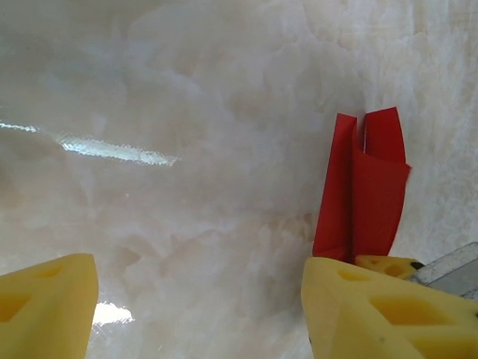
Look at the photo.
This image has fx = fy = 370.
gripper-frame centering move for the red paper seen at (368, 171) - right: 0.106 meters and down: 0.047 meters
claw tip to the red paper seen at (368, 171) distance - 0.174 meters
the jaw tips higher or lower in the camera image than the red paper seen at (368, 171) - lower
